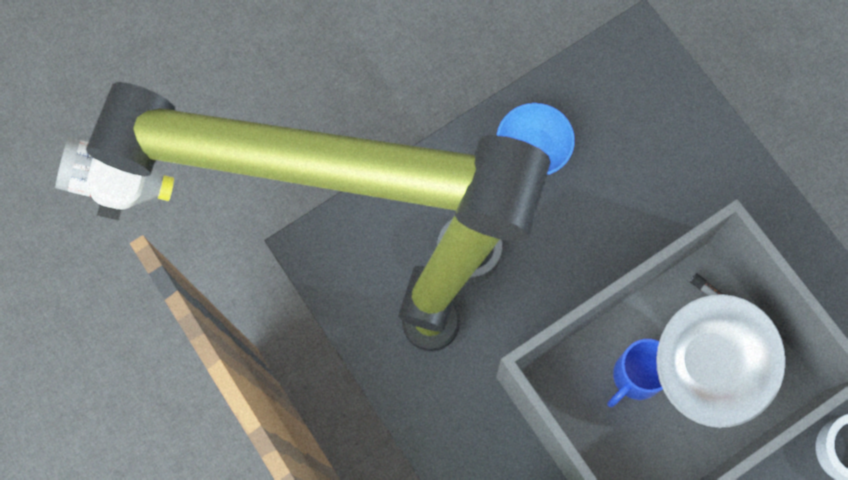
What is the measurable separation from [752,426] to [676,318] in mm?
230

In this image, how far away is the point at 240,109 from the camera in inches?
96.11

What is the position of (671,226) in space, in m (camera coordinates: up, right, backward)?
(0.021, 0.382, -1.708)

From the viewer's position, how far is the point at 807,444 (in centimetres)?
161.7

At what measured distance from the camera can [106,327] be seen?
2.320 m

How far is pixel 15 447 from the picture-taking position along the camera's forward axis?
7.411 feet

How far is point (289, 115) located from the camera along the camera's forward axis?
2435 mm

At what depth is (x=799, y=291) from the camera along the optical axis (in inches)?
59.21

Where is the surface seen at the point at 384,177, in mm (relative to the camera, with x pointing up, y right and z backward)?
(55, -35, -971)

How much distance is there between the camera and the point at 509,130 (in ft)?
5.709

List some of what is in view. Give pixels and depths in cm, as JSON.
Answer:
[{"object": "bowl", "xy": [541, 131], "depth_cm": 175.0}]

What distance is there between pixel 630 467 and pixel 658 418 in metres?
0.084

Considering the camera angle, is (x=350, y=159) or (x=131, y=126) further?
(x=131, y=126)

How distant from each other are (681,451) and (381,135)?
3.519ft

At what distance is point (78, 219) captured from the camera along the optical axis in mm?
2384

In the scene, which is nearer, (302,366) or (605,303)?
(605,303)

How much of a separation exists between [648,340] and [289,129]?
0.747 metres

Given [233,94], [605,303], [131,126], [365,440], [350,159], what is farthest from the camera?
[233,94]
